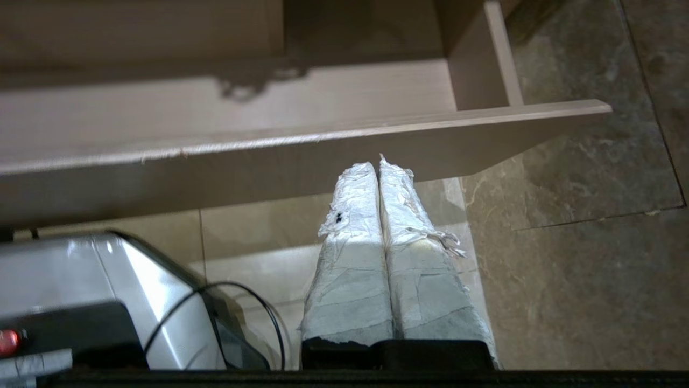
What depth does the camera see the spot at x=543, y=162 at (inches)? 21.6 inches
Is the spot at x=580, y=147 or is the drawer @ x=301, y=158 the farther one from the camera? The spot at x=580, y=147
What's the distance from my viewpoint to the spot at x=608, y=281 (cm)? 45.8 centimetres
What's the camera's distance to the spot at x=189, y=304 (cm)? 47.5 centimetres
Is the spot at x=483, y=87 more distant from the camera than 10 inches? Yes
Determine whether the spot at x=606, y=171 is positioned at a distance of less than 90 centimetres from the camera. Yes
